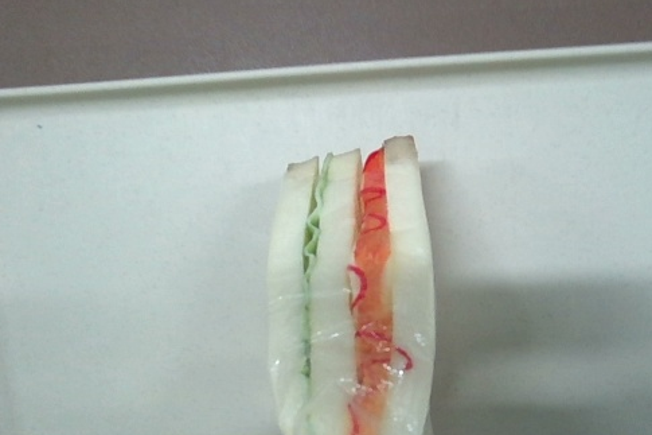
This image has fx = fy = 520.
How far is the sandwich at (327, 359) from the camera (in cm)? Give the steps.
Real size ≈ 4.5 cm
Endpoints: (269, 361), (433, 358)
Apparent size = √((433 − 269)² + (361 − 358)²) = 164 px
Distance = focal length × real size / apparent size = 520 × 4.5 / 164 = 14.3 cm
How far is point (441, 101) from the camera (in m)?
0.211
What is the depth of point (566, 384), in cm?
22.6
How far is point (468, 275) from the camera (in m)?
0.221
